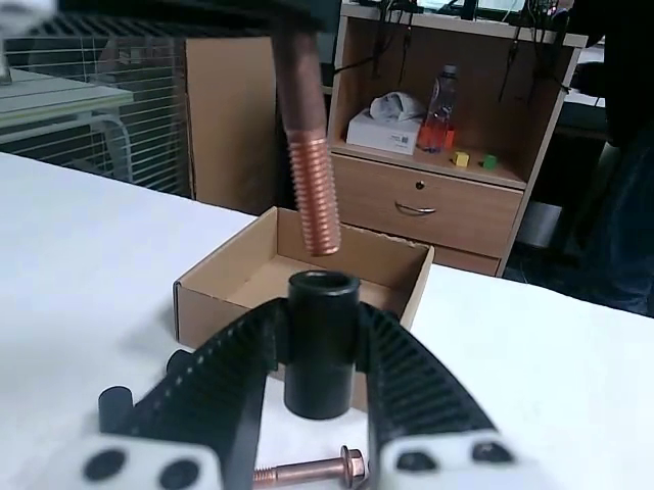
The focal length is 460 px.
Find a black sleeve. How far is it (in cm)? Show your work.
Position in the image: (322, 347)
Endpoints: (319, 419), (325, 270)
Apparent span = sqrt((325 - 319)^2 + (419 - 270)^2) = 149 px
True span ≈ 4.3 cm
Depth = focal length * true span / apparent span = 460 * 4.3 / 149 = 13.3 cm
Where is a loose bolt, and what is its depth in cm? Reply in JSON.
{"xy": [312, 473], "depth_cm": 23.8}
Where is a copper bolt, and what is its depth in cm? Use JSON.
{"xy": [310, 153], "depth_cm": 10.1}
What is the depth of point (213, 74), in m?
1.207
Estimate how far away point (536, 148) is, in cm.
110.7
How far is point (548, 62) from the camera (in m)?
1.129
